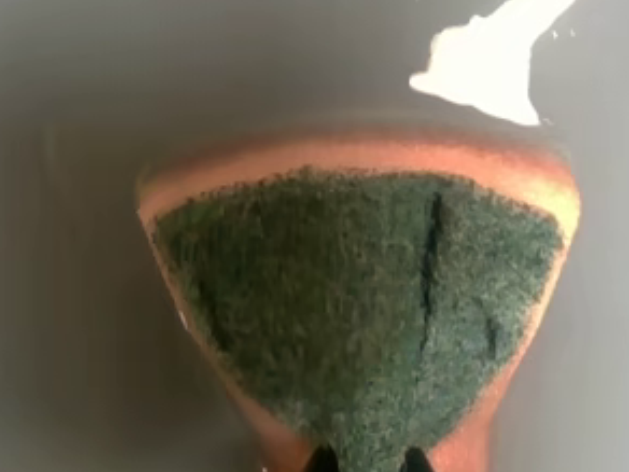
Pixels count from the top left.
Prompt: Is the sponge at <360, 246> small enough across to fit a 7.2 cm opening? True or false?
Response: true

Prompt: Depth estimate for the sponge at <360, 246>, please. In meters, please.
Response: 0.09

